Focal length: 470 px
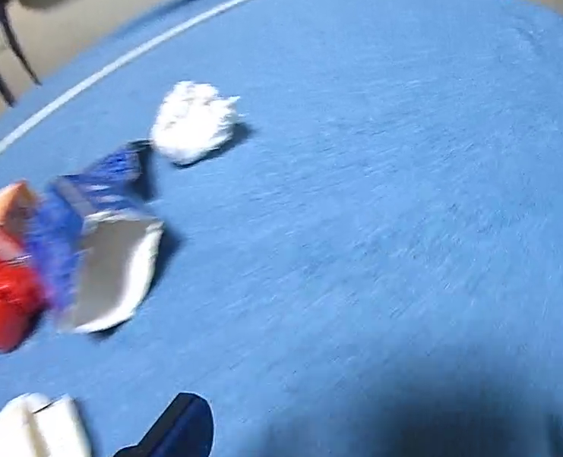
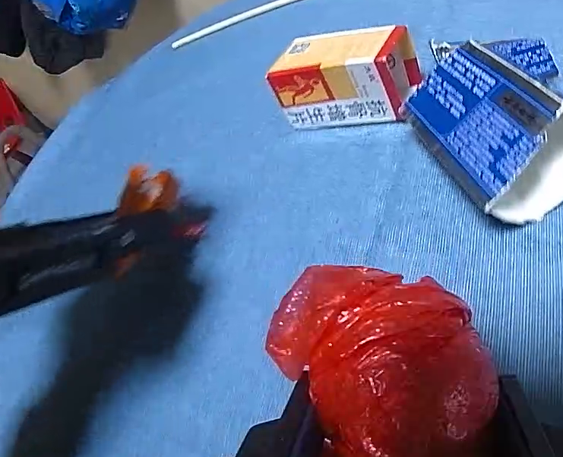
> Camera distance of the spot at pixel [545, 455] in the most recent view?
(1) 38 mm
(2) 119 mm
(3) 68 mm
(3)
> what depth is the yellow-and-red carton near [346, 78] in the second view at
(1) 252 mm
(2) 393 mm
(1)
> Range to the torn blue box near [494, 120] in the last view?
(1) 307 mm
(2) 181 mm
(2)
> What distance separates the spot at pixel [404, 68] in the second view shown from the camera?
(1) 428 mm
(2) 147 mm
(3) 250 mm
(3)
